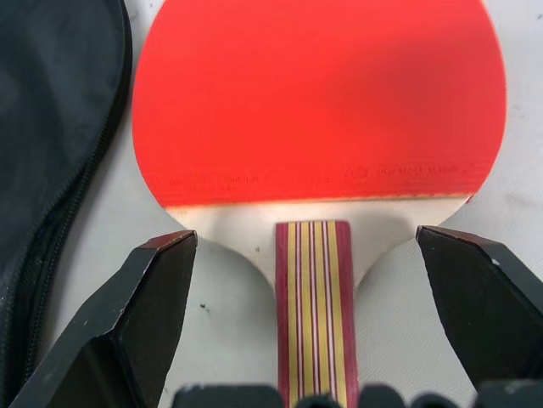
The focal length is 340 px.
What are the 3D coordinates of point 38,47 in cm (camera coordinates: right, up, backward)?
(-11.6, 7.9, -16.7)

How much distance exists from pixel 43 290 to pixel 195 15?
0.414ft

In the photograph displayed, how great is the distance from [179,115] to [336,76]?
0.06 m

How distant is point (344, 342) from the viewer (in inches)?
3.85

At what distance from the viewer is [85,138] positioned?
0.475 ft

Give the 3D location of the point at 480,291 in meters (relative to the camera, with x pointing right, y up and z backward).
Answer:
(0.048, -0.020, -0.074)

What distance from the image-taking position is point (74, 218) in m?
0.14

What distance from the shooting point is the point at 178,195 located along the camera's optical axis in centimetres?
12.2

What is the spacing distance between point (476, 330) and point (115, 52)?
17.8 centimetres

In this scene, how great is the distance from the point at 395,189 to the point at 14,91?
180 millimetres

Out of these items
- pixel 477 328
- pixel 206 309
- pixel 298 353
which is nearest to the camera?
pixel 477 328

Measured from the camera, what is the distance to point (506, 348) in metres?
0.07

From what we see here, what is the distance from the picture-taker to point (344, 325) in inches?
3.93

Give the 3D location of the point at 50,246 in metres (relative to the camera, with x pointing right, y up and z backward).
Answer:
(-0.088, -0.017, -0.134)

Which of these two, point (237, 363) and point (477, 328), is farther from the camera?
point (237, 363)

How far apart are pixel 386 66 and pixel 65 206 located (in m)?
0.14

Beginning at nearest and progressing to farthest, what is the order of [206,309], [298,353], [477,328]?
[477,328] < [298,353] < [206,309]

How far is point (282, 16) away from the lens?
13.1cm

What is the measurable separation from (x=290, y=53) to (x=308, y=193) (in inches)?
2.16

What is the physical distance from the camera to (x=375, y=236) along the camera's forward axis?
11.1 centimetres

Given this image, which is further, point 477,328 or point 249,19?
point 249,19

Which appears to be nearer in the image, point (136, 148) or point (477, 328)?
point (477, 328)

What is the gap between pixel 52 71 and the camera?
0.529 ft
